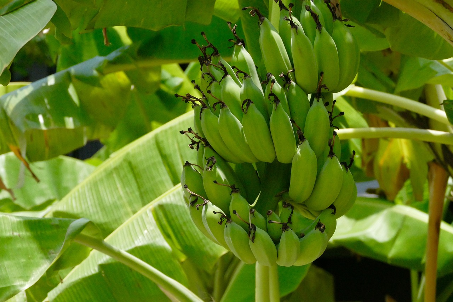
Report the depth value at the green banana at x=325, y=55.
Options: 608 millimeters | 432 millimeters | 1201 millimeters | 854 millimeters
854 millimeters
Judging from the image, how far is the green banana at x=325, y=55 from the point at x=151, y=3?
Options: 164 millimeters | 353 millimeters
353 millimeters
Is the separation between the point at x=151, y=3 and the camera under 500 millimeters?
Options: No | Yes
No
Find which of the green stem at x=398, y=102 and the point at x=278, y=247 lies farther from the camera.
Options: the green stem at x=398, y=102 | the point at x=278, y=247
the green stem at x=398, y=102
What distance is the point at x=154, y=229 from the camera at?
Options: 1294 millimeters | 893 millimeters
1294 millimeters
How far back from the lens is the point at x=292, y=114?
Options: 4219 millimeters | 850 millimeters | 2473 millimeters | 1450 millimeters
850 millimeters
